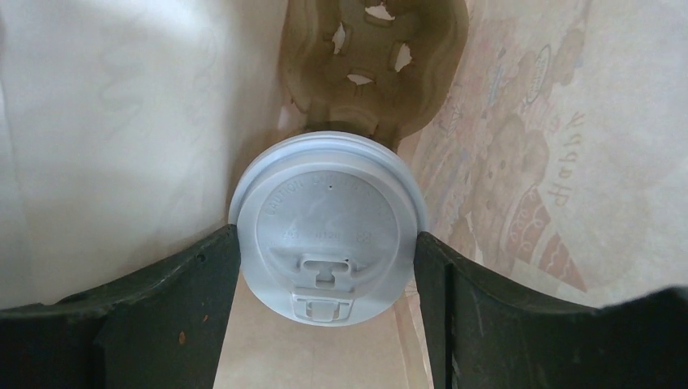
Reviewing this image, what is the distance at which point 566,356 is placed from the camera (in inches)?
1.98

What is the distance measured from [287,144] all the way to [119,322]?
82 mm

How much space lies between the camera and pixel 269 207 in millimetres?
138

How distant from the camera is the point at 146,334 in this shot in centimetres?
7.7

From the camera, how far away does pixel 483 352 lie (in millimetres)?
73

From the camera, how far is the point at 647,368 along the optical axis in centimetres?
3.8

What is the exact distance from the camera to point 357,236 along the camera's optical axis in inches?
5.60

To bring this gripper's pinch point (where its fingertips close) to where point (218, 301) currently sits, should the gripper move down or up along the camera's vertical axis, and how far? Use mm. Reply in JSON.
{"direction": "down", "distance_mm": 20}

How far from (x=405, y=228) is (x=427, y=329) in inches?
1.48

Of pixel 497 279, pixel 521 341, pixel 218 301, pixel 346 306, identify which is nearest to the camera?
pixel 521 341

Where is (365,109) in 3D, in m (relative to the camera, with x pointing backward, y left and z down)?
(-0.163, -0.012, -0.039)

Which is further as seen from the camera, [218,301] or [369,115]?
[369,115]

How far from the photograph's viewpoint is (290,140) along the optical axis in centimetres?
13.4

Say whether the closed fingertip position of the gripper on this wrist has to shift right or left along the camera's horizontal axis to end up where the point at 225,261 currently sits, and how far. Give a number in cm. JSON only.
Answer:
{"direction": "left", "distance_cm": 3.6}

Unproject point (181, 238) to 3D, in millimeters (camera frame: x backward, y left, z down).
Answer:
(-127, 58, 17)

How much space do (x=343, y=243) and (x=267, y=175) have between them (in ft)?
0.137

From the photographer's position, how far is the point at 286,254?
147 millimetres

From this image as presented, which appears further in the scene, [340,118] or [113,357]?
[340,118]

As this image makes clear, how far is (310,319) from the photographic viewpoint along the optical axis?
6.04 inches

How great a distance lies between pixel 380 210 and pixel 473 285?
0.192 ft

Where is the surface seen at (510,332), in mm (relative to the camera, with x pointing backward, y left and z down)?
(-61, -30, 25)

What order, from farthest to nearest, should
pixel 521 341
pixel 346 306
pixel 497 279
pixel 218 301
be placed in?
pixel 346 306
pixel 218 301
pixel 497 279
pixel 521 341

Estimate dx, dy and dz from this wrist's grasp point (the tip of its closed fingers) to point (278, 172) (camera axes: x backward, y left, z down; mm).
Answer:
(19, 17, -26)

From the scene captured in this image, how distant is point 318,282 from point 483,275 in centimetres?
7.8

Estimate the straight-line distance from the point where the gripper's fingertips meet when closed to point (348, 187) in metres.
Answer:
0.026

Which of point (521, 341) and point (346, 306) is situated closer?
point (521, 341)
